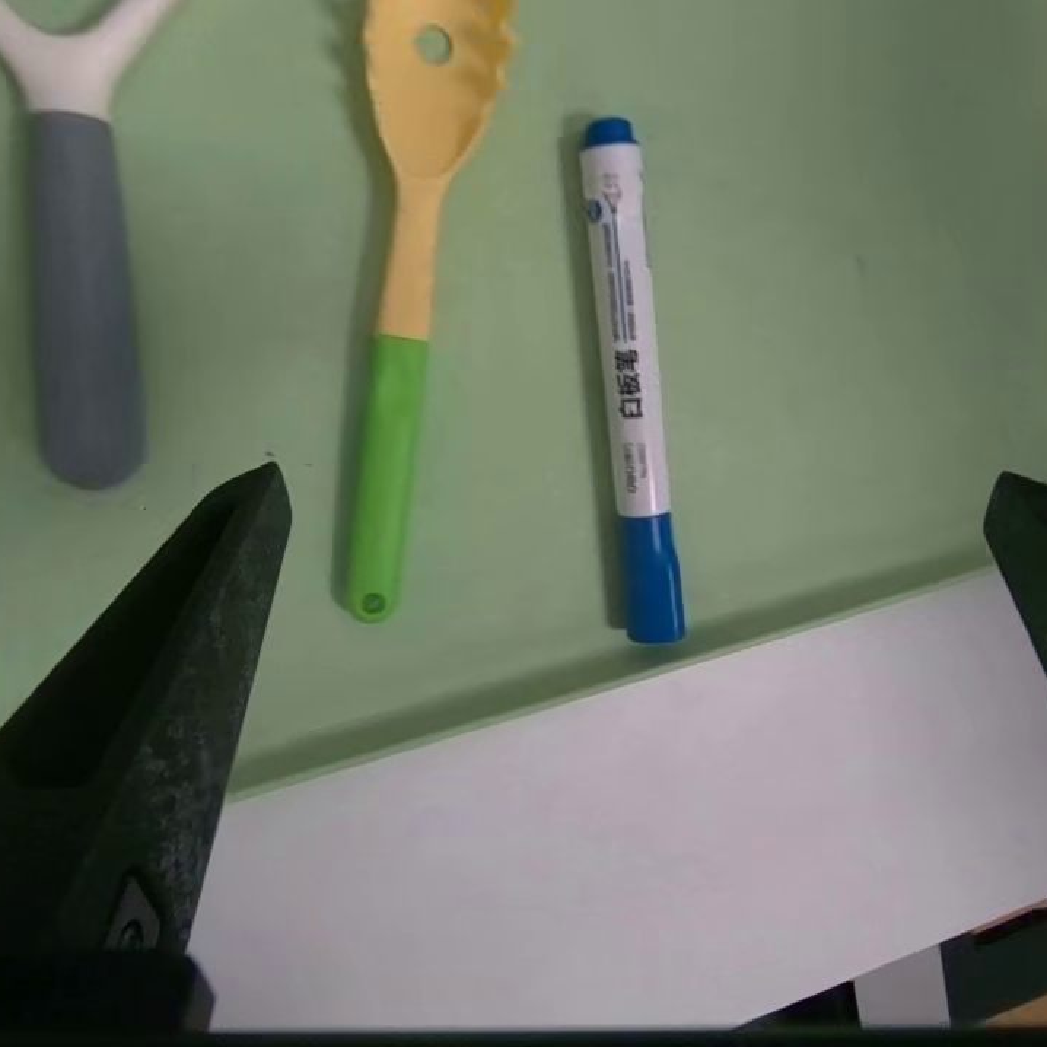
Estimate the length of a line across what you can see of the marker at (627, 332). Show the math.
Physical size ≈ 14.4 cm
Opposite edges: (607, 118), (657, 642)
Apparent size = √((657 − 607)² + (642 − 118)²) = 526 px
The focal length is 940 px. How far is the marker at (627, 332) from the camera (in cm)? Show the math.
Depth = focal length × physical size ÷ apparent size = 940 × 14.4 ÷ 526 = 25.7 cm
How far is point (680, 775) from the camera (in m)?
0.301
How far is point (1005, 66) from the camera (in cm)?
29.3
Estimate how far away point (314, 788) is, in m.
0.269
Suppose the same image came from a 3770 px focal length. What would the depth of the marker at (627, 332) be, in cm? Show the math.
Depth = focal length × physical size ÷ apparent size = 3770 × 14.4 ÷ 526 = 103.2 cm
